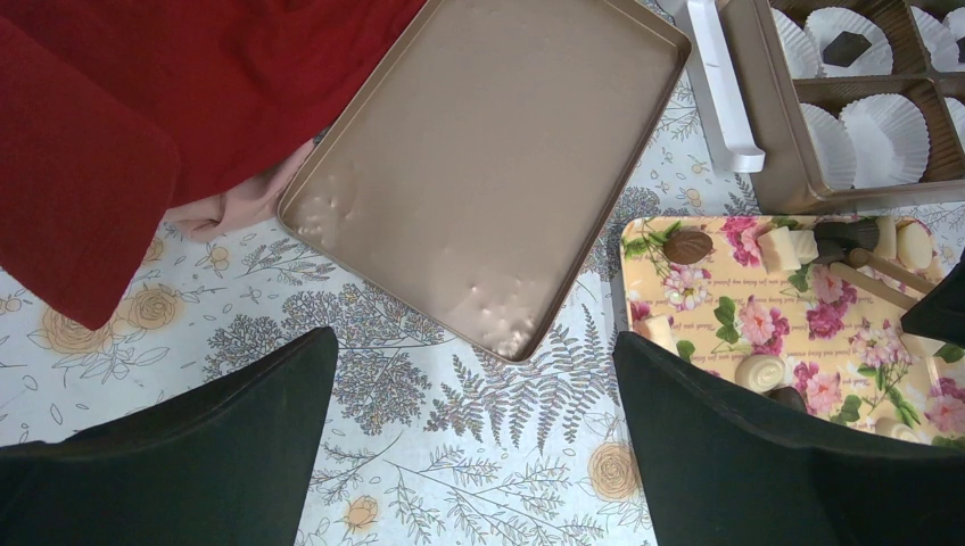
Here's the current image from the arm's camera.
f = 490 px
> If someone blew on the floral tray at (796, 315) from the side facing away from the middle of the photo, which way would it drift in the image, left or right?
Left.
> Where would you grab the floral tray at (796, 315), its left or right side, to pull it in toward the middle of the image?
Left.
